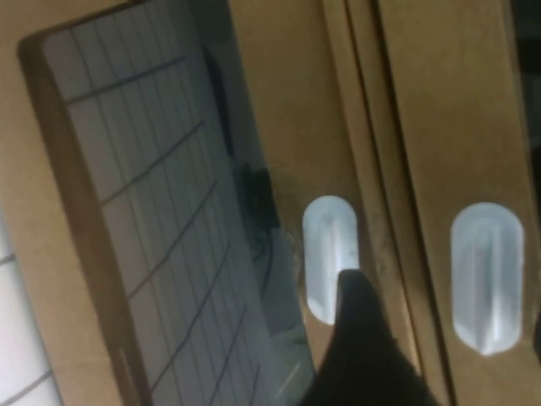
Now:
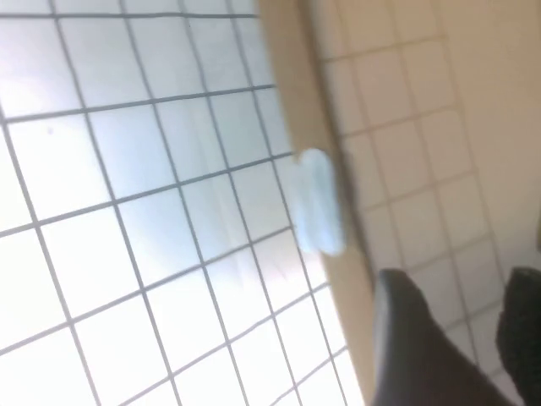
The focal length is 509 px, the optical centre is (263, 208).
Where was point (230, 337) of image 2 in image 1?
out of view
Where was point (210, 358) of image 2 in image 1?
out of view
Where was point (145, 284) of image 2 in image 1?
out of view
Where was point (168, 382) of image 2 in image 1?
out of view
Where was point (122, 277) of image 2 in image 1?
out of view
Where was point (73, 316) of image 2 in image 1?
out of view
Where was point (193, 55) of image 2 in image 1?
out of view
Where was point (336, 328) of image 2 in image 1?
out of view
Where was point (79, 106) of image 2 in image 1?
out of view
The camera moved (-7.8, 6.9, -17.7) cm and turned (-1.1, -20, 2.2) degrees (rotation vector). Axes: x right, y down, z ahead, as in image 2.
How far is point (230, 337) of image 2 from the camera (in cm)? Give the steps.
In image 1: out of view, so can't triangulate
Depth ≈ 30.4 cm
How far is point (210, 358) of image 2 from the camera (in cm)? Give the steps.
In image 1: out of view, so can't triangulate
Depth ≈ 29.2 cm
